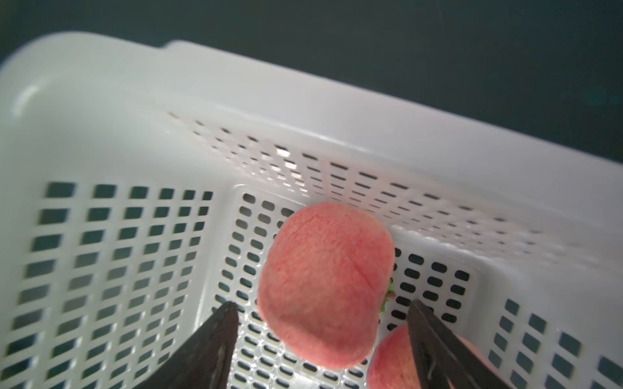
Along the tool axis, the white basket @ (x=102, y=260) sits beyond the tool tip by 0.02m.
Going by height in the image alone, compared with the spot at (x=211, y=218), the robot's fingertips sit lower.
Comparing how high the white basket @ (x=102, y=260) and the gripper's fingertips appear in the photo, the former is higher.
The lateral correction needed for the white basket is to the left.
